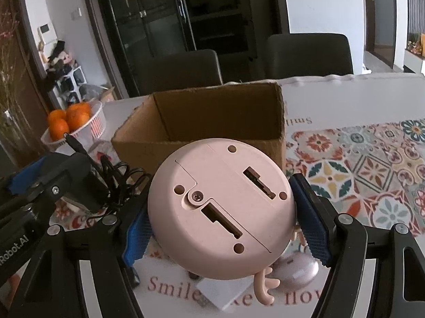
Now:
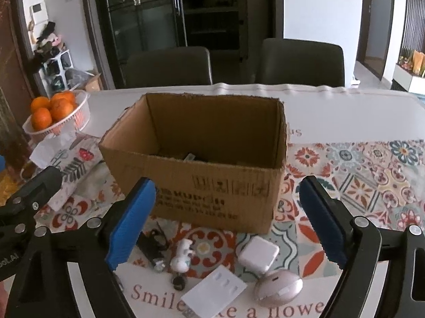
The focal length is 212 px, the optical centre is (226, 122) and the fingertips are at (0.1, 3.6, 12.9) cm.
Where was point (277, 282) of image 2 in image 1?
[291, 265]
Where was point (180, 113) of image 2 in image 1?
[187, 107]
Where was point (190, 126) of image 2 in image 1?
[197, 119]
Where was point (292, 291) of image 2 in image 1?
[308, 274]
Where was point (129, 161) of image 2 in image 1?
[141, 151]
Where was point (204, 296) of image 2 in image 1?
[220, 284]
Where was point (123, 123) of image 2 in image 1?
[133, 120]
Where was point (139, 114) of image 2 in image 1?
[148, 112]
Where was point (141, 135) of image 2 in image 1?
[152, 129]
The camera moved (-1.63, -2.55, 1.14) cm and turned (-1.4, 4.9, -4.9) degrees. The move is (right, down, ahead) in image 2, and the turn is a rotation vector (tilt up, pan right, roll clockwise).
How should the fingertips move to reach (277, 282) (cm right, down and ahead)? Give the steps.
Same point in image 1: (291, 265)
Lens distortion: too large to triangulate
Depth by eye ~ 19.4 cm
Right of the camera ~ 6.1 cm
Down from the camera ~ 19.3 cm
From the fingertips = (right, down, depth) - fingertips = (6.1, 19.3, 19.4) - (0.1, 3.6, 12.9) = (6.0, 15.7, 6.5) cm
Would closing now pinch that exact spot? no
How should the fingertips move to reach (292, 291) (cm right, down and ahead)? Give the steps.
Same point in image 1: (308, 274)
Lens distortion: too large to triangulate
Depth by eye ~ 18.2 cm
Right of the camera ~ 7.9 cm
Down from the camera ~ 20.3 cm
From the fingertips = (right, down, depth) - fingertips = (7.9, 20.3, 18.2) - (0.1, 3.6, 12.9) = (7.8, 16.7, 5.3) cm
Would closing now pinch that exact spot? no
